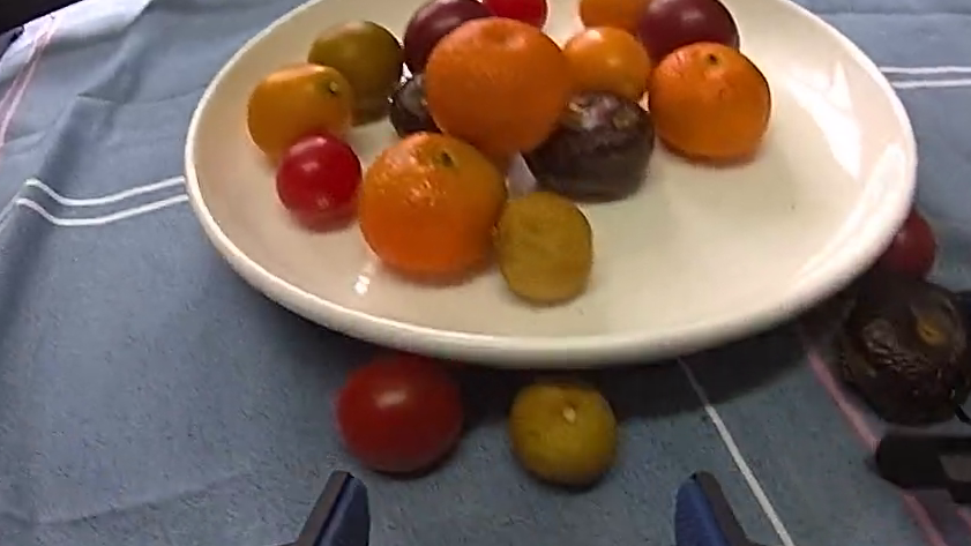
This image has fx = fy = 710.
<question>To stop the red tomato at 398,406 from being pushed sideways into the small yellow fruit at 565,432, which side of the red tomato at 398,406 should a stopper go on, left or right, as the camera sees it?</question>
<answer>right</answer>
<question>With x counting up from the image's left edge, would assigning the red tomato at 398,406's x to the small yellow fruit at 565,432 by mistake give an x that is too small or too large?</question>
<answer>too small</answer>
